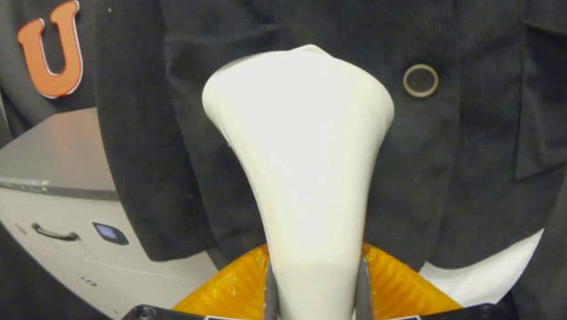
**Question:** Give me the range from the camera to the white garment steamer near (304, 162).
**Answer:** The camera is separated from the white garment steamer near (304, 162) by 120 mm.

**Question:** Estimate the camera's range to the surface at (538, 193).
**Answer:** The camera sees the surface at (538, 193) at a depth of 186 mm.

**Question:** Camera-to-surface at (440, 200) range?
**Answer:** The image puts the surface at (440, 200) at a depth of 181 mm.

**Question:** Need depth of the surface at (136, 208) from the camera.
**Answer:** The surface at (136, 208) has a depth from the camera of 191 mm.

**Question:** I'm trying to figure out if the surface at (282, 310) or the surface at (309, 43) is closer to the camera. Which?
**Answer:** When the surface at (282, 310) and the surface at (309, 43) are compared by distance to the camera, the closer is the surface at (282, 310).

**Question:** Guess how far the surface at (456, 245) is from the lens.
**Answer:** The range from the camera to the surface at (456, 245) is 202 mm.

